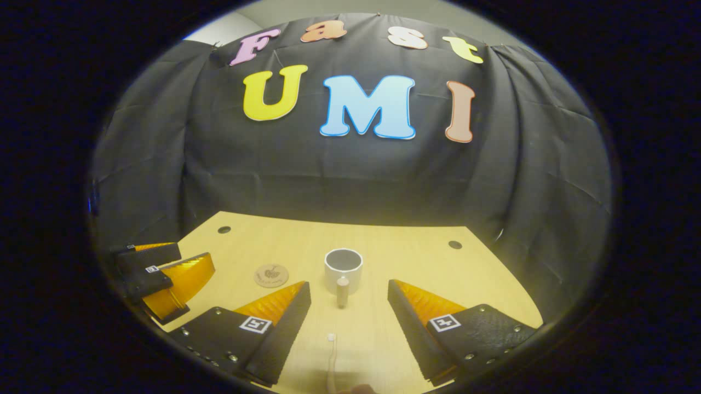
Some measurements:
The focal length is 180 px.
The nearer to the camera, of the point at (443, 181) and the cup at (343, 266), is the cup at (343, 266).
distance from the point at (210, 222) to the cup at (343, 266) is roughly 0.593 m
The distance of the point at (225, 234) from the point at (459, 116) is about 1.035 m.
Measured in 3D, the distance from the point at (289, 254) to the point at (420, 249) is 0.416 m.
